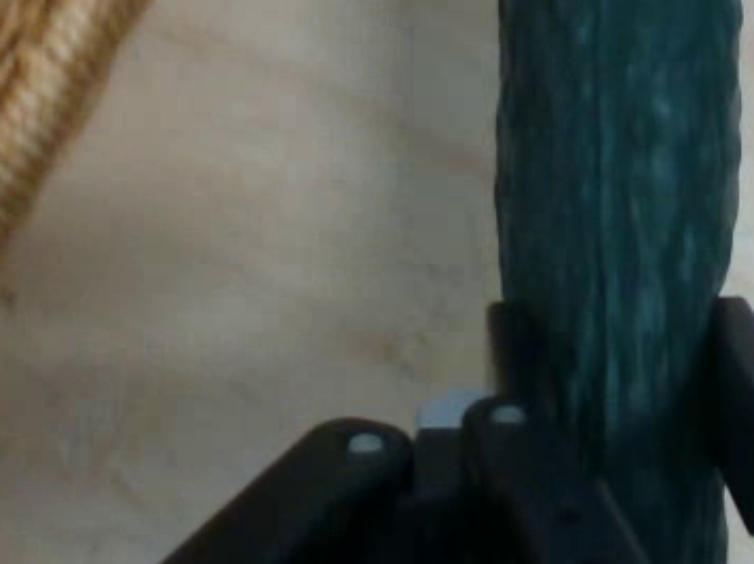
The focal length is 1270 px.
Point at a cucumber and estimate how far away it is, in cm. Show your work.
Pixel: (615, 104)
Endpoints: (497, 144), (740, 144)
Size in the image = 740 - 497 = 243 px
Actual size ≈ 3.5 cm
Depth = focal length · actual size / size in the image = 1270 · 3.5 / 243 = 18.3 cm
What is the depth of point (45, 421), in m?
0.26
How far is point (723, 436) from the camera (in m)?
0.17
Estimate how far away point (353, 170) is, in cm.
27.1
